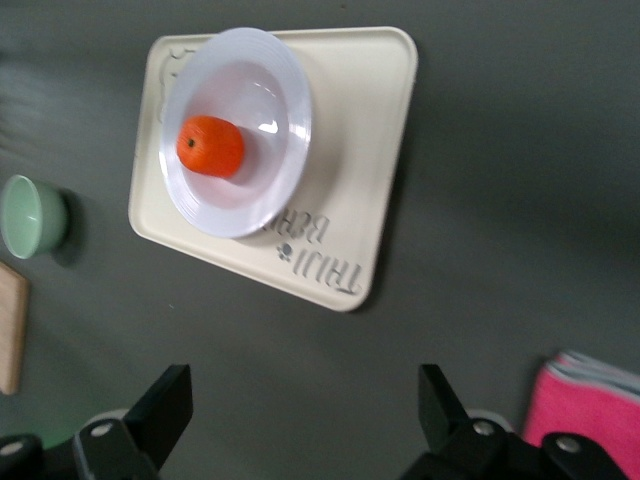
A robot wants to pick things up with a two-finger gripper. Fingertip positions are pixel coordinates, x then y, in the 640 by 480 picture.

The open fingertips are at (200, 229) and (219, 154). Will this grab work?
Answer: No

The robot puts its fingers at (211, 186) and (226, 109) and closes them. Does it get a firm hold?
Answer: Yes

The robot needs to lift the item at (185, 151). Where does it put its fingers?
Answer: [[206, 184], [220, 109]]

